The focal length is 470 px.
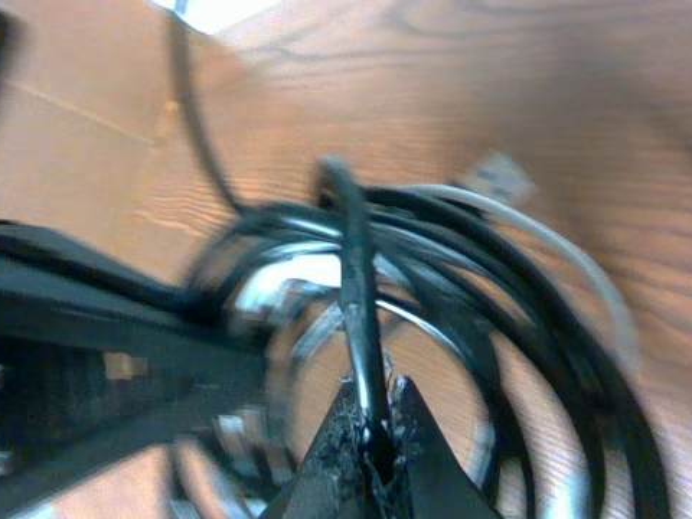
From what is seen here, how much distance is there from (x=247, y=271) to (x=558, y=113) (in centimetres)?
24.8

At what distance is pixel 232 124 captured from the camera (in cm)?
63.5

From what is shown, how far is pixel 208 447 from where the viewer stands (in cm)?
13.4

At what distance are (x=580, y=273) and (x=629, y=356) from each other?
51 millimetres

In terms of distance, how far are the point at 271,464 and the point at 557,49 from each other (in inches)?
12.09

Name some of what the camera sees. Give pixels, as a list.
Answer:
- white cable (587, 267)

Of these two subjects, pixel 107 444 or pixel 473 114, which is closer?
pixel 107 444

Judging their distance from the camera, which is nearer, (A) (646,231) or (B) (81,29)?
(A) (646,231)

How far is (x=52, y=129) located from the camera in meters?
0.727

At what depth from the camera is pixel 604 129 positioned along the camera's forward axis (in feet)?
0.870

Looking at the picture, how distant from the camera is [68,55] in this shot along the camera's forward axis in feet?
2.376

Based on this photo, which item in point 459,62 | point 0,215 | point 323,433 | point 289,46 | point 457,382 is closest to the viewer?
point 323,433

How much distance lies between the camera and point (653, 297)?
0.733ft

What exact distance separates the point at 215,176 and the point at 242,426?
53.6 centimetres

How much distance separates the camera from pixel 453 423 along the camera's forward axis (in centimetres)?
28.3

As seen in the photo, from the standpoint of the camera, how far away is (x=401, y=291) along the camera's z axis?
11.4cm

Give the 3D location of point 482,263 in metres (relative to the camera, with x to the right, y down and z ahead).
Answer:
(0.033, 0.001, 0.113)

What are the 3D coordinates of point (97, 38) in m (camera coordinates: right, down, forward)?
(-0.388, -0.347, 0.744)
